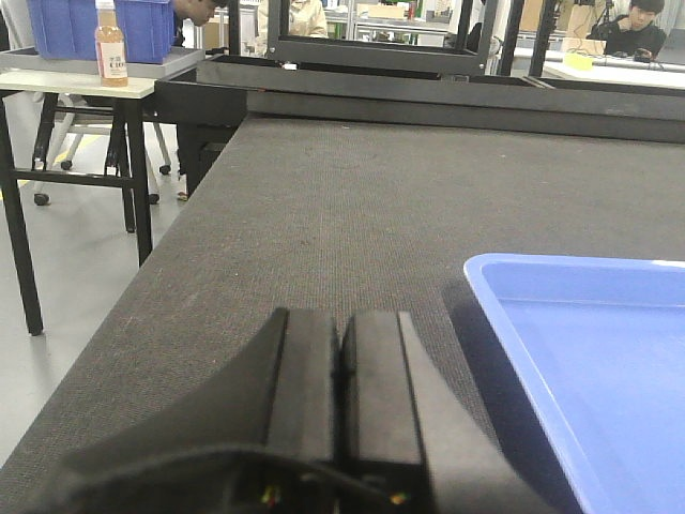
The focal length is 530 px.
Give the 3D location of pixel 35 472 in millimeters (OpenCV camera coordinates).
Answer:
(-138, 112, 250)

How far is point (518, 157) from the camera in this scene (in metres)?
0.818

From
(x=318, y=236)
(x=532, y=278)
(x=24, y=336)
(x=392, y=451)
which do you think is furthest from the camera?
(x=24, y=336)

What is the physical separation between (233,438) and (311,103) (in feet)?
3.005

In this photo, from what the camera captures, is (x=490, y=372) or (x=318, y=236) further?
(x=318, y=236)

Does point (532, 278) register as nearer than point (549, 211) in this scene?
Yes

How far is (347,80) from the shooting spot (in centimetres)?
93.8

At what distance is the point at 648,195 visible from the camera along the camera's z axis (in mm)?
697

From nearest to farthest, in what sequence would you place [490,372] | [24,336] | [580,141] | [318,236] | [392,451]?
[392,451]
[490,372]
[318,236]
[580,141]
[24,336]

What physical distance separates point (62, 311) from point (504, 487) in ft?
6.054

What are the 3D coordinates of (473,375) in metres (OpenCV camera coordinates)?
(0.090, 0.089, 0.333)

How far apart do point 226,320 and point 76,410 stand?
0.362ft

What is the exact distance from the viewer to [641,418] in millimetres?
312

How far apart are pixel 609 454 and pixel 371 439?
27.3 cm

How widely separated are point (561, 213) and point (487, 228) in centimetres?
11.5

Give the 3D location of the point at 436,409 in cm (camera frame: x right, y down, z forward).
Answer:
(1.6, 2.7, 8.2)

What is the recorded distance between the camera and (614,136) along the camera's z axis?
37.78 inches

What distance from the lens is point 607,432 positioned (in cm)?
30.2

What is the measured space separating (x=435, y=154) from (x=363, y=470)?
30.23 inches

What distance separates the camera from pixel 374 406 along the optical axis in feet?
0.268

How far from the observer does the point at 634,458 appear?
285mm

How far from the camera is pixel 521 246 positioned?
52.2cm

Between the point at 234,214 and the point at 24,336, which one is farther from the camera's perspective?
the point at 24,336
